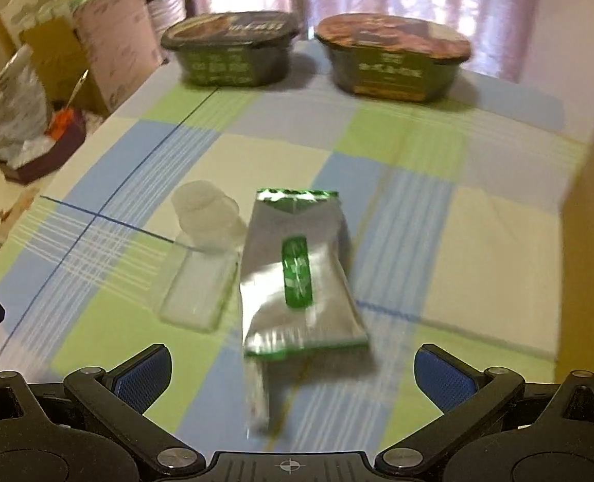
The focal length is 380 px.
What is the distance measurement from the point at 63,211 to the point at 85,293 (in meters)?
0.139

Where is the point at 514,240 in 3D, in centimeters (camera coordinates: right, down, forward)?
(21.9, -0.2, 34.3)

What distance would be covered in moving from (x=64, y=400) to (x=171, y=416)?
0.735 feet

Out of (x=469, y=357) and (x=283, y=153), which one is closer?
(x=469, y=357)

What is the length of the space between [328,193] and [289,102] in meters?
0.208

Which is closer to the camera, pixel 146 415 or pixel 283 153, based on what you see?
pixel 146 415

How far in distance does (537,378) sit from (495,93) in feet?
1.412

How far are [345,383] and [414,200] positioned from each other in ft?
0.662

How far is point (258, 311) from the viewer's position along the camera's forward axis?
0.252 m

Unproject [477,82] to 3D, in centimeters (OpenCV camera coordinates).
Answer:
(28.5, -25.2, 52.2)

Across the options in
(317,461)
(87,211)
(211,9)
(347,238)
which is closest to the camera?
(317,461)

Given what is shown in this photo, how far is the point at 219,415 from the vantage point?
0.871ft

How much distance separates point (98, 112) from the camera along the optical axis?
1.083 metres

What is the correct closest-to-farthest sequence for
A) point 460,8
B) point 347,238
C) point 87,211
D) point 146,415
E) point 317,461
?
point 317,461, point 146,415, point 347,238, point 87,211, point 460,8

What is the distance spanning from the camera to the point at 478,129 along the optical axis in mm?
450

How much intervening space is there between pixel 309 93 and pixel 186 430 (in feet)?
1.457

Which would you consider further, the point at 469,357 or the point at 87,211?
the point at 87,211

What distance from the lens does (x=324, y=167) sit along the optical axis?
42.0 cm

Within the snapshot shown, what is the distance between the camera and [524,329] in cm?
28.7

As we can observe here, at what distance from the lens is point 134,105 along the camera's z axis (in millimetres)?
537

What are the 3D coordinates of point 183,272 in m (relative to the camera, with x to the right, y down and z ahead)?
(-0.106, 0.029, 0.348)

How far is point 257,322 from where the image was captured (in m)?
0.248

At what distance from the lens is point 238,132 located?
469mm
